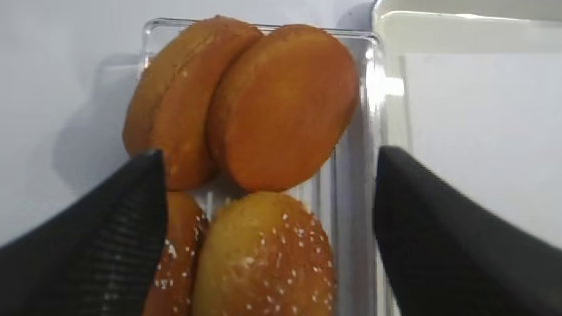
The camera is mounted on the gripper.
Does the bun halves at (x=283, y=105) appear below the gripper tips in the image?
No.
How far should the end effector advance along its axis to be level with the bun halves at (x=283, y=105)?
~12.9 centimetres.
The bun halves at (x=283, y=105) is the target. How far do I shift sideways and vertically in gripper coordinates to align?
Right by 1.0 centimetres, then down by 3.0 centimetres.
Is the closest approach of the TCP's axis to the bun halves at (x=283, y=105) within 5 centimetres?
Yes.
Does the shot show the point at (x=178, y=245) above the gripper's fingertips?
No.
